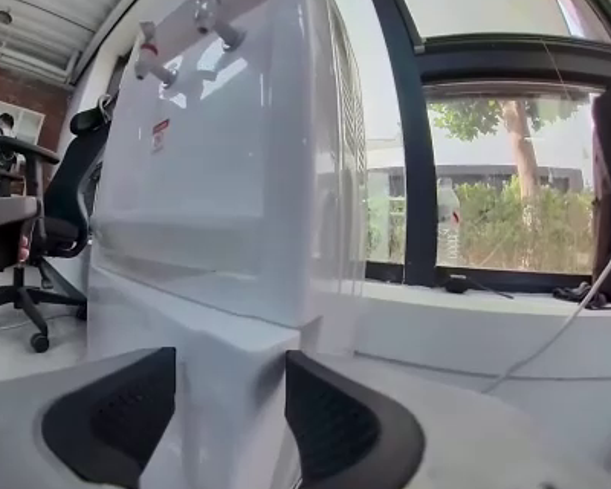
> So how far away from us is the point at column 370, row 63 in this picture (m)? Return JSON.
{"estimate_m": 0.695}
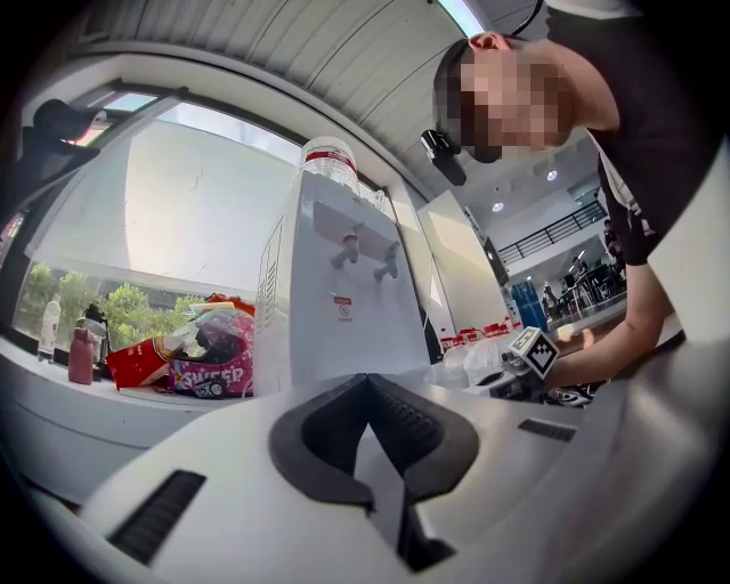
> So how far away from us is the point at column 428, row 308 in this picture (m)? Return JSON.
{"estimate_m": 1.420}
